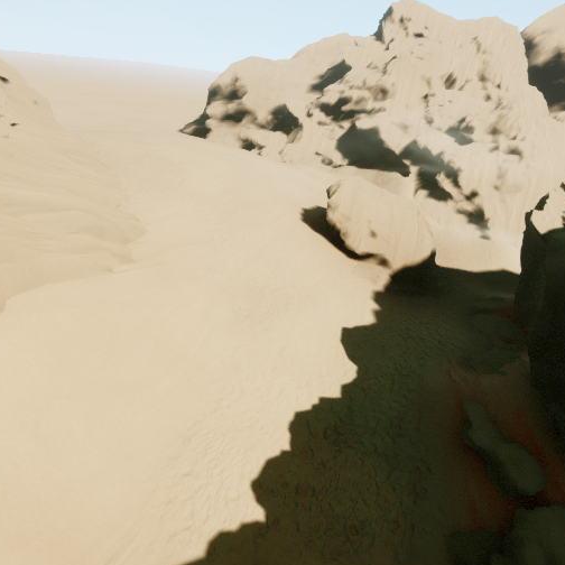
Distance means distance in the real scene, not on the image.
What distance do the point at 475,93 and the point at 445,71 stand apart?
7.11 m

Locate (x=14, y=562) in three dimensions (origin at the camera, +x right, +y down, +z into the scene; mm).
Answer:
(-5421, 5666, 7119)

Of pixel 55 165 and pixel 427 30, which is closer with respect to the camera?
pixel 55 165

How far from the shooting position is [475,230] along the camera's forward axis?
37.6m

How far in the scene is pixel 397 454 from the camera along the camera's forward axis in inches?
516

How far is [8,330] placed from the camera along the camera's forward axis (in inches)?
398

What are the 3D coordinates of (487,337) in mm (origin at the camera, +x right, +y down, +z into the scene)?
(12497, 3408, 21272)

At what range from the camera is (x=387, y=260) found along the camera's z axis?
26.2 metres

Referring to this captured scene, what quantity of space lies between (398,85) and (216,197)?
4510 cm

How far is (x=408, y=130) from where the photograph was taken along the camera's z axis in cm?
5285

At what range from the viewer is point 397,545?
33.2ft

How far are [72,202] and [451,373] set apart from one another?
61.8ft

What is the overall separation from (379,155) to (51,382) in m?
55.2

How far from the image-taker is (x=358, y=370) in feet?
55.7

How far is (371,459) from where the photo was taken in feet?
42.0

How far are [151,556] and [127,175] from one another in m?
24.2

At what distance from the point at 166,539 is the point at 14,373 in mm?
5889

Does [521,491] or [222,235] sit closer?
[521,491]

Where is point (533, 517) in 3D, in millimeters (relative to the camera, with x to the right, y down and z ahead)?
(7173, 6721, 9621)

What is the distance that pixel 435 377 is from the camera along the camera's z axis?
1679cm

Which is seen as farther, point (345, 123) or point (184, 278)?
point (345, 123)

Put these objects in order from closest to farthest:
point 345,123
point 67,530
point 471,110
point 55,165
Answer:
1. point 67,530
2. point 55,165
3. point 471,110
4. point 345,123

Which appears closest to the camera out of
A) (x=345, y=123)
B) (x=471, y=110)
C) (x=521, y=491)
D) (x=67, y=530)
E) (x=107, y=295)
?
(x=67, y=530)
